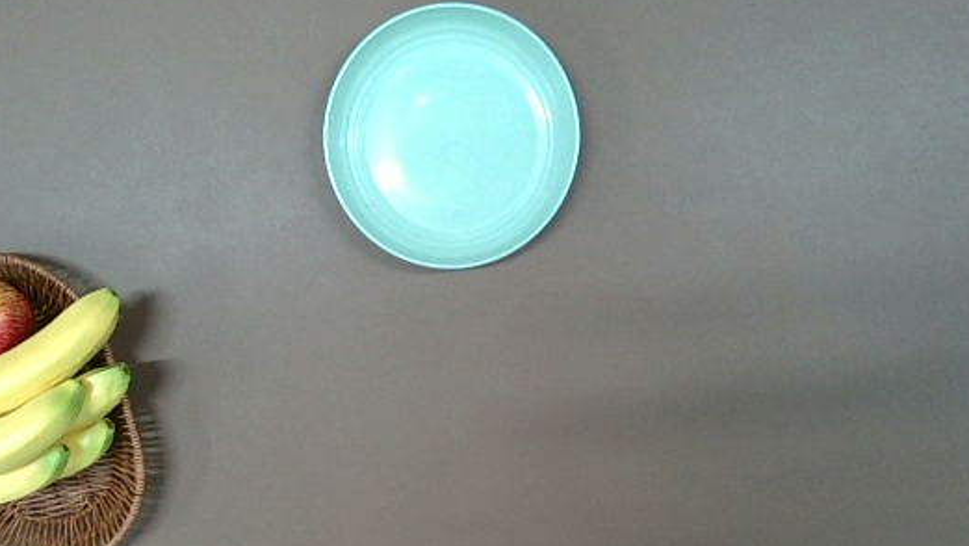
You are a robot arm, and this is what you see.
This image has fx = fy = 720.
Input: How far away from the viewer does the plate sit?
a) 57.4 centimetres b) 92.7 centimetres
Output: a
Input: How much is the width of the plate?
a) 66.4 centimetres b) 36.4 centimetres c) 121.4 centimetres d) 19.9 centimetres
Output: d
